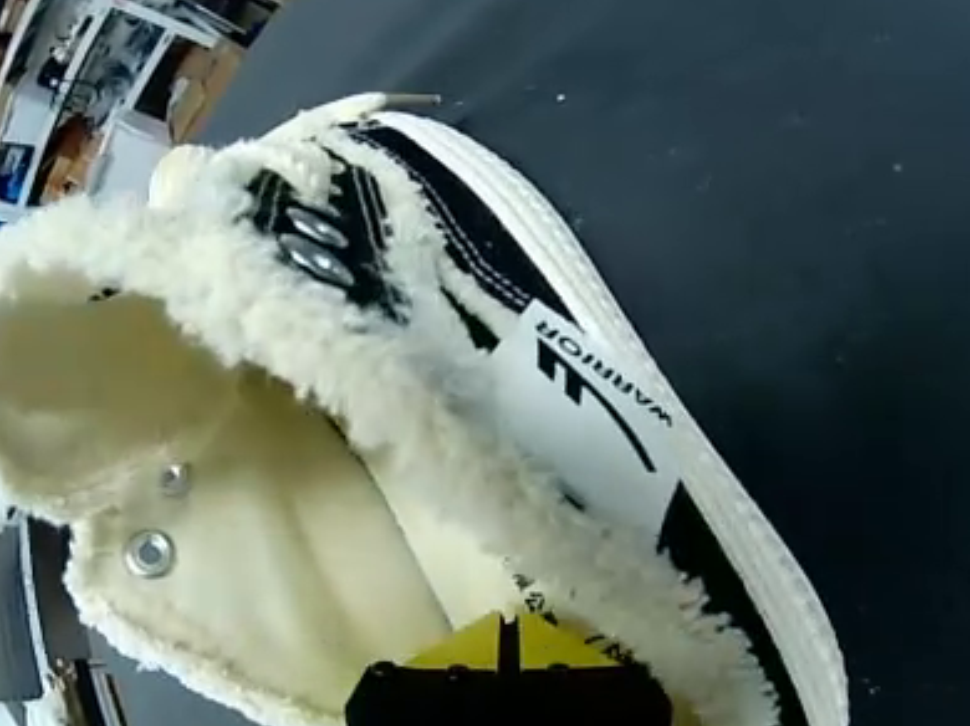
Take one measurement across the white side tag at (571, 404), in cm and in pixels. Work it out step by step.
Real size: about 3.4 cm
Edge pixels: (504, 339), (668, 498)
Apparent size = sqrt((668 - 504)^2 + (498 - 339)^2) = 228 px
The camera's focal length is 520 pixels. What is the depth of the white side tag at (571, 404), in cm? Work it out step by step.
Distance from the camera = focal length * real size / apparent size = 520 * 3.4 / 228 = 7.8 cm
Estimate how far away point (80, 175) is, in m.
0.993
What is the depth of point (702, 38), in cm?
11.9
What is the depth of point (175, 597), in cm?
8.1
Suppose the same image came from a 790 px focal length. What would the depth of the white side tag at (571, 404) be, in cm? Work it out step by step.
Distance from the camera = focal length * real size / apparent size = 790 * 3.4 / 228 = 11.8 cm
